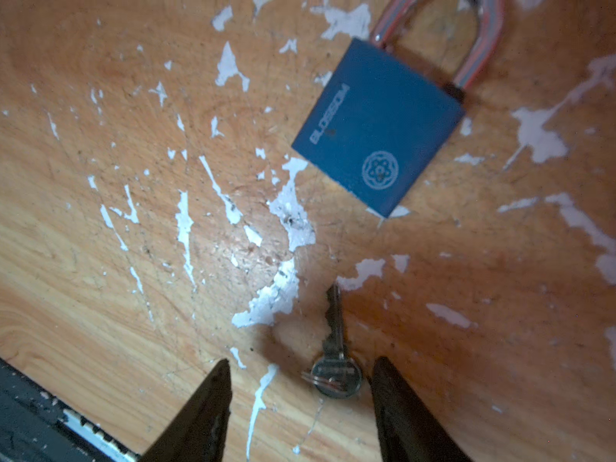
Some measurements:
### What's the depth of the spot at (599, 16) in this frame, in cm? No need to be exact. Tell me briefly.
About 7cm.

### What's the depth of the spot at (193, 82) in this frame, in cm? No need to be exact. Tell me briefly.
About 10cm.

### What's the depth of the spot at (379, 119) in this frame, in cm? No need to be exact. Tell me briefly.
About 7cm.

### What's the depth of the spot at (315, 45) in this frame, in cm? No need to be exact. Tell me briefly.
About 9cm.

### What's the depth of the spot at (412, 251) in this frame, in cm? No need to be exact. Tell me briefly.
About 9cm.

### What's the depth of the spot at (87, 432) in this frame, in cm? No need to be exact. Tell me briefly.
About 15cm.

